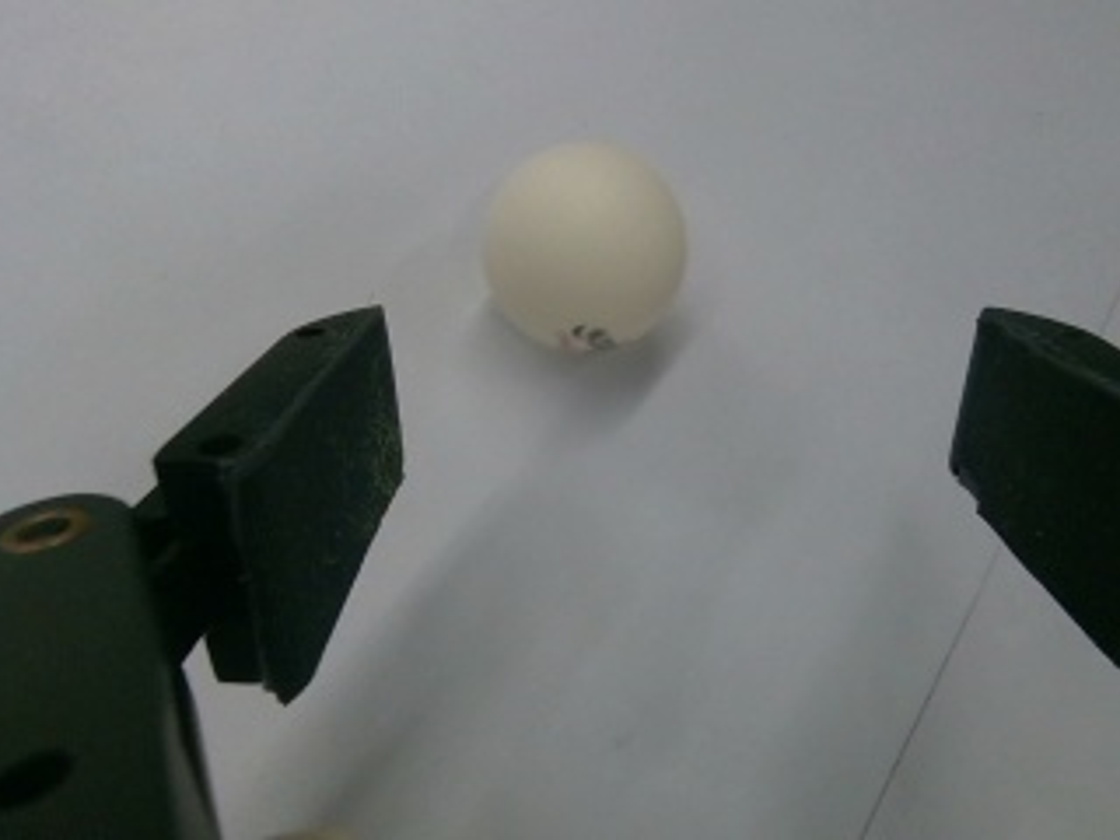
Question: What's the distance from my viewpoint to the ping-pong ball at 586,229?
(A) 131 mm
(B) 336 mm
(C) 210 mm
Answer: A

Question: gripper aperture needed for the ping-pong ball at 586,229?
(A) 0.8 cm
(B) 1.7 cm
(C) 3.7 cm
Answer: C

